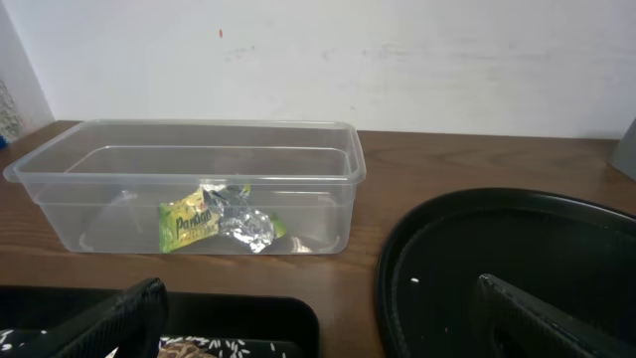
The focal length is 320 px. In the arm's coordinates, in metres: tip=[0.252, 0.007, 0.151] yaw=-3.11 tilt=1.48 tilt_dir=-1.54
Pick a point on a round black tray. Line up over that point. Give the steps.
Round black tray: at (547, 240)
Going straight down, the gripper lands: below the image
Offset right in the image ≈ 0.258 m
Offset up in the image ≈ 0.206 m
Image right, in the arm's axes = (cos(yaw), sin(yaw)) = (cos(-3.11), sin(-3.11)) = (-1.000, -0.032)
Image up, in the arm's axes = (-sin(yaw), cos(yaw)) = (0.032, -1.000)
Move = offset right × image right + offset up × image up = 0.258 × (-1.000, -0.032) + 0.206 × (0.032, -1.000) = (-0.251, -0.214) m
Goal = tip + move = (0.252, 0.007) + (-0.251, -0.214) = (0.001, -0.207) m
Distance to move = √((-0.251)² + (-0.214)²) = 0.330 m
Lined up before moving (within 0.02 m)? 0.330 ≥ 0.02, so no
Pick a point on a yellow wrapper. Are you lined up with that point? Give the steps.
Yellow wrapper: at (189, 222)
Going straight down, the gripper lands: below the image
Offset right in the image ≈ -0.119 m
Offset up in the image ≈ 0.173 m
Image right, in the arm's axes = (cos(yaw), sin(yaw)) = (cos(-3.11), sin(-3.11)) = (-1.000, -0.032)
Image up, in the arm's axes = (-sin(yaw), cos(yaw)) = (0.032, -1.000)
Move = offset right × image right + offset up × image up = -0.119 × (-1.000, -0.032) + 0.173 × (0.032, -1.000) = (0.125, -0.169) m
Goal = tip + move = (0.252, 0.007) + (0.125, -0.169) = (0.377, -0.162) m
Distance to move = √(0.125² + (-0.169)²) = 0.210 m
Lined up (within 0.02 m)? 0.210 ≥ 0.02, so no
